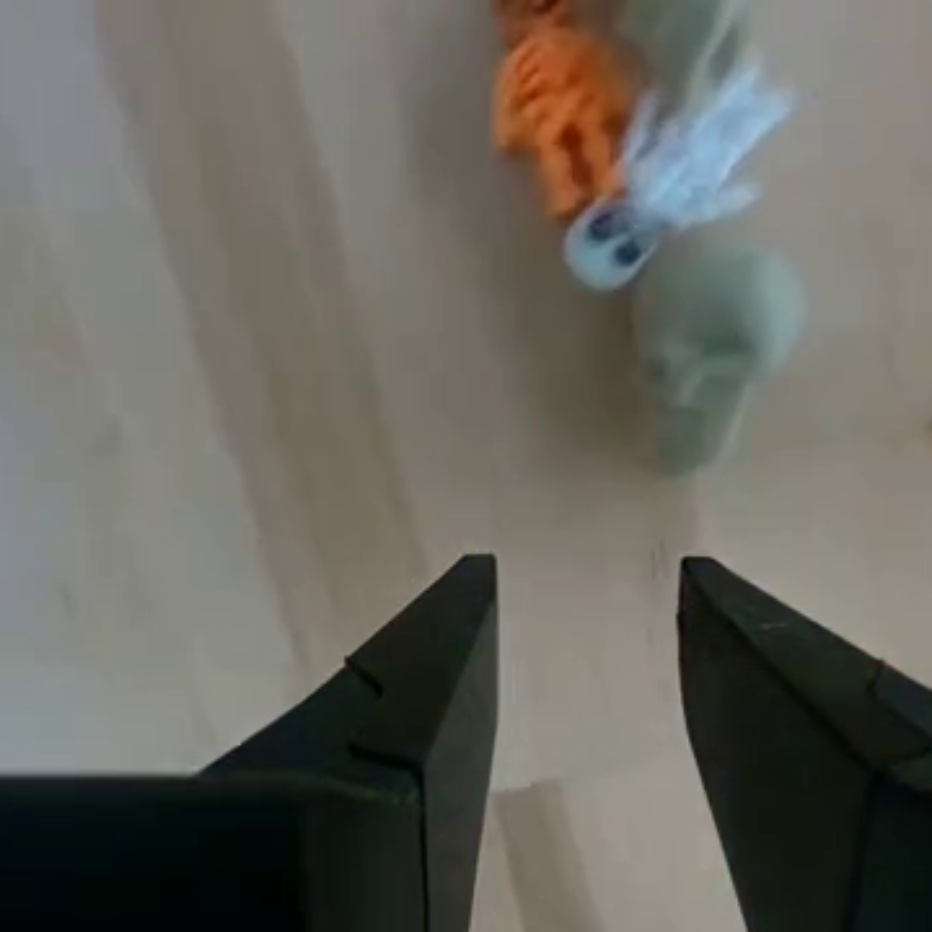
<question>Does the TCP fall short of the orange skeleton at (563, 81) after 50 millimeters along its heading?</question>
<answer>no</answer>
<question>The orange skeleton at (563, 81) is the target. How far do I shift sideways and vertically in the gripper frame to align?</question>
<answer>5 millimeters left / 64 millimeters up</answer>
